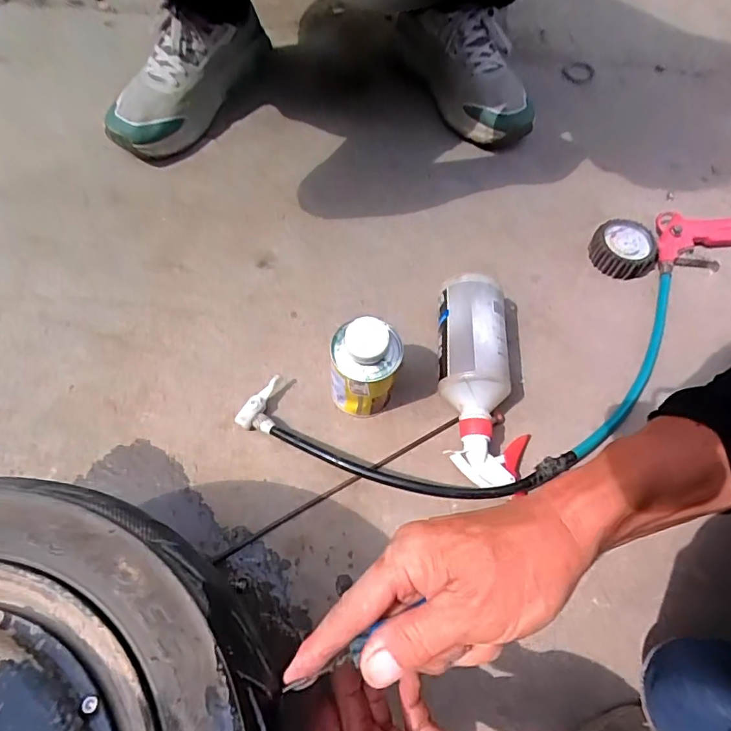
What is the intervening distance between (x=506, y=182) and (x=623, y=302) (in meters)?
0.221

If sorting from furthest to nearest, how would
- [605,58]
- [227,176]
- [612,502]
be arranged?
[605,58] > [227,176] > [612,502]

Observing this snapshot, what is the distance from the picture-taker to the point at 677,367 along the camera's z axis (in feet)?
1.843

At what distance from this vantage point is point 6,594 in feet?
0.897

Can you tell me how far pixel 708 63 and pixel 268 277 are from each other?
0.826 meters

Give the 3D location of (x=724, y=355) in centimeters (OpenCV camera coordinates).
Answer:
(39.8, -1.1, 57.0)

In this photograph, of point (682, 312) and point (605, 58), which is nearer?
point (682, 312)

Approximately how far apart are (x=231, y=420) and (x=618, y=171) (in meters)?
0.602

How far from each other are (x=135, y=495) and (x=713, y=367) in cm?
61.2

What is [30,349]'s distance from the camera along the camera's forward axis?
537 millimetres

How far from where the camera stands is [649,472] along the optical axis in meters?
0.273

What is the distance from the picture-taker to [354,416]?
521 mm

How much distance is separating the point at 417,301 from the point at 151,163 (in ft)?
1.238

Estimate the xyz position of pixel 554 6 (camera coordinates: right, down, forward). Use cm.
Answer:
(31.7, -60.3, 86.5)

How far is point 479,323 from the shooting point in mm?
502

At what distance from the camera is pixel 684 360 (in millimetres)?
565

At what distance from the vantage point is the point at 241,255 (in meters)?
0.591

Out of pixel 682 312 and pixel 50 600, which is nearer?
pixel 50 600

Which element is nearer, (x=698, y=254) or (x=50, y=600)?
(x=50, y=600)

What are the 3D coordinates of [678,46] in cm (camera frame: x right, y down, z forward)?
(51.8, -52.6, 85.1)

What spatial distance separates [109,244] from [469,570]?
0.552 metres

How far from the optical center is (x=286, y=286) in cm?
58.6

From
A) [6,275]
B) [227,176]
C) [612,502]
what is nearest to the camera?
[612,502]
